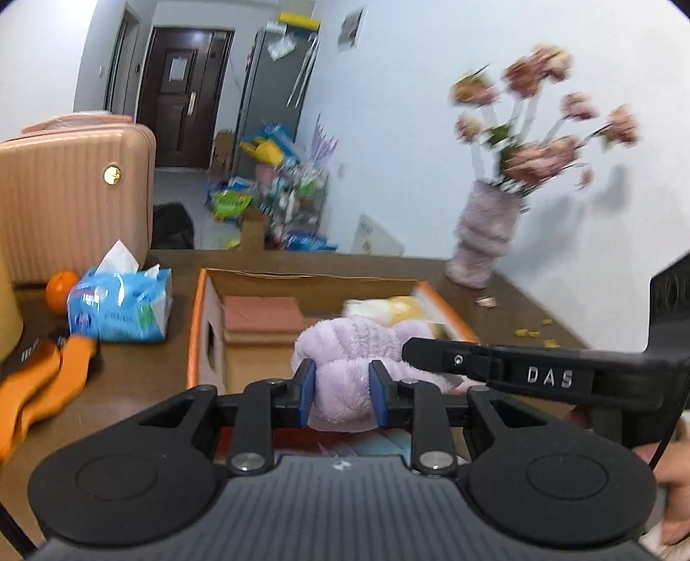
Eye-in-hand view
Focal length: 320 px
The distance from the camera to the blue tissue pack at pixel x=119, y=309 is 313 mm.
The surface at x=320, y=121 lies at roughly 2250 mm from the camera.
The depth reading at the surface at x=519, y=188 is 600 mm.
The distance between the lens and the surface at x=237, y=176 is 2854 mm.
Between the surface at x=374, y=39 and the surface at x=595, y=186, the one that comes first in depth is the surface at x=595, y=186.
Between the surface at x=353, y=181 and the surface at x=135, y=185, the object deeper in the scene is the surface at x=353, y=181.
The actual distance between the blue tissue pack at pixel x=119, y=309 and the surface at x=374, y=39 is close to 1946 mm.
